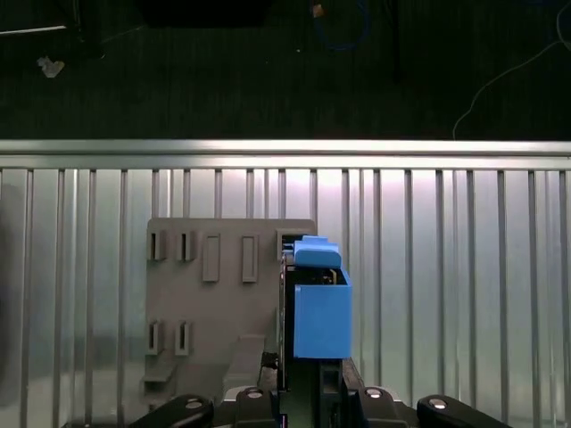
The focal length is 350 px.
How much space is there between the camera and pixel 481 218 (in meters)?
0.442

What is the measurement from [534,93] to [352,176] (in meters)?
1.211

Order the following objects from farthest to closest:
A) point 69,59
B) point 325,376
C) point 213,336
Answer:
point 69,59, point 213,336, point 325,376

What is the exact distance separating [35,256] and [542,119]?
5.016ft

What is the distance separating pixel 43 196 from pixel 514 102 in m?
1.435

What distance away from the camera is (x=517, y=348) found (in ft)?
1.437

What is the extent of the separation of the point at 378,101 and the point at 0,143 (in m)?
1.100

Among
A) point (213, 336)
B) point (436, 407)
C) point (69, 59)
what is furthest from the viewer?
point (69, 59)

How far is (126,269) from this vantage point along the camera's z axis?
0.435m

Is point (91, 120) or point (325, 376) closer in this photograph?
point (325, 376)

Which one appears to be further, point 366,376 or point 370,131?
point 370,131

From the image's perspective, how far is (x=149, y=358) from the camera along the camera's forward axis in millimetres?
424

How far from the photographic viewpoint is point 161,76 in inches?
48.52

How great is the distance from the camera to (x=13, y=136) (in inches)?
48.40

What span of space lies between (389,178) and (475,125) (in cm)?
100.6

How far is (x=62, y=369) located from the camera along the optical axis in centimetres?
43.1

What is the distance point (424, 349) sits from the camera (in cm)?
43.7

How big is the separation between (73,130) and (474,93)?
56.11 inches

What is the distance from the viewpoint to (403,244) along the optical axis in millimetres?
440

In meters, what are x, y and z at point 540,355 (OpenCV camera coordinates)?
(0.319, 0.172, 0.438)

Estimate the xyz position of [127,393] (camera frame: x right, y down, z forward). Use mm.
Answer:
(-196, 217, 432)

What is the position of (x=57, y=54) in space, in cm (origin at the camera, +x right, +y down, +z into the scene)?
(-80.4, -57.7, 122.9)

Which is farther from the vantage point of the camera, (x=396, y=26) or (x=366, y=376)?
(x=396, y=26)
